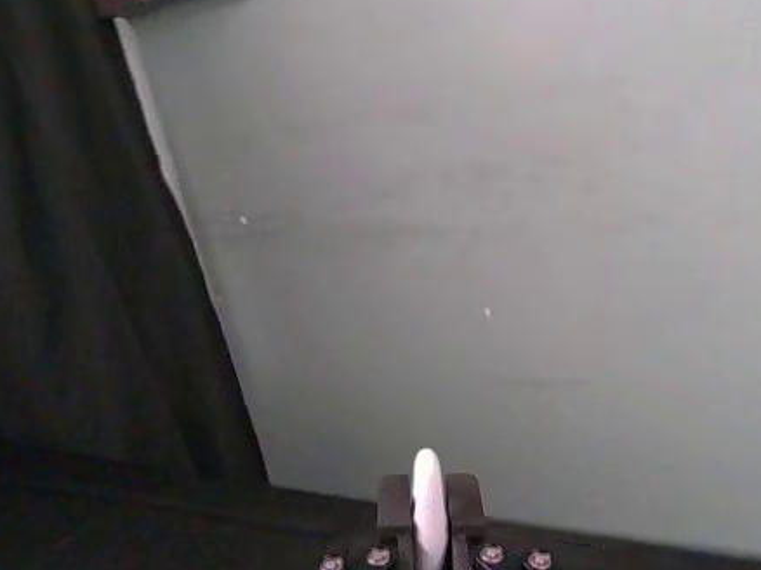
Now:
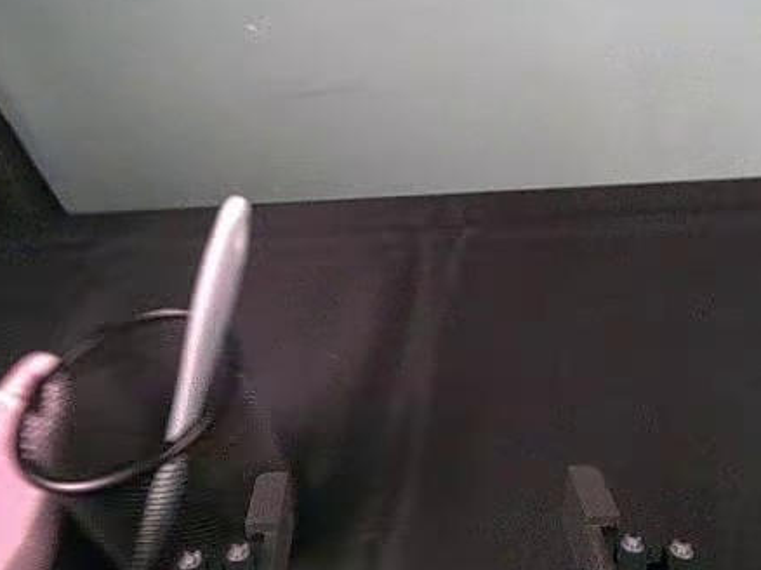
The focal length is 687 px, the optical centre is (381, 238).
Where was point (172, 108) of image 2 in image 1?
[392, 376]
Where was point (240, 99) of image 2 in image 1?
[463, 378]
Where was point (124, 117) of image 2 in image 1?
[342, 376]
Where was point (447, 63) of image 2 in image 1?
[695, 373]
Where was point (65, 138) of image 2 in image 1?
[280, 387]
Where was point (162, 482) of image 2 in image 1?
out of view
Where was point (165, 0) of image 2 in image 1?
[408, 278]
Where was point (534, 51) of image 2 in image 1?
out of view
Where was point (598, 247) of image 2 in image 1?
out of view
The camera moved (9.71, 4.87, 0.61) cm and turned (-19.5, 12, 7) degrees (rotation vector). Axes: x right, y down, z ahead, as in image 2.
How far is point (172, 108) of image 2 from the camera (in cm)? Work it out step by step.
In image 1: (392, 376)
Lens distortion: small
With the camera's turn undone = (392, 376) rotated by (19.5, -12, -7) degrees = (248, 146)
Disparity in x = 248 − 172 = 76 px
Pixels from centre = 248 − 381 = -133 px
Depth = (focal length × move right − pixels from centre × move ahead) / disparity = (687 × 9.71 − (-133) × 0.61) / 76 = (6670.77 − (-81.13)) / 76 = 6751.9 / 76 = 88.8 cm
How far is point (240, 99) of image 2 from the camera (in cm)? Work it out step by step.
In image 1: (463, 378)
Lens distortion: small
With the camera's turn undone = (463, 378) rotated by (19.5, -12, -7) degrees = (319, 139)
Disparity in x = 319 − 240 = 79 px
Pixels from centre = 319 − 381 = -62 px
Depth = (focal length × move right − pixels from centre × move ahead) / disparity = (687 × 9.71 − (-62) × 0.61) / 79 = (6670.77 − (-37.82)) / 79 = 6708.59 / 79 = 84.9 cm
